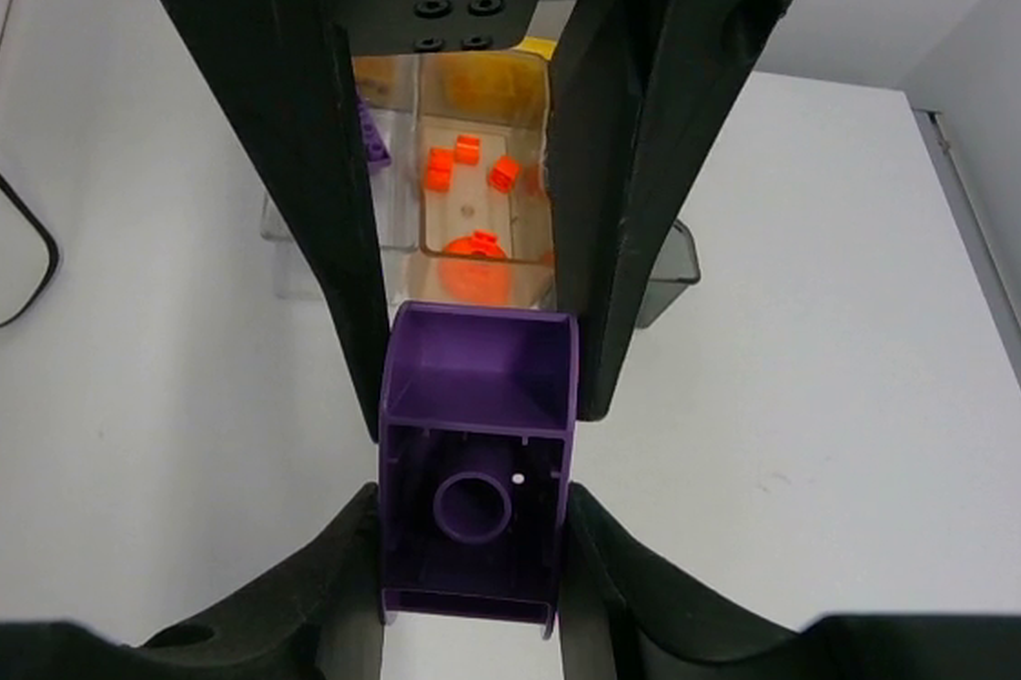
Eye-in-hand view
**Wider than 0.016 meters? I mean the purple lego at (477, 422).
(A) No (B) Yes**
(B) Yes

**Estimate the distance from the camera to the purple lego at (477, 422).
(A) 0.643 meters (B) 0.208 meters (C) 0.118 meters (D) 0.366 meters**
(C) 0.118 meters

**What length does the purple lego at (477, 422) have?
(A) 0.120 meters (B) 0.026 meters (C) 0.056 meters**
(C) 0.056 meters

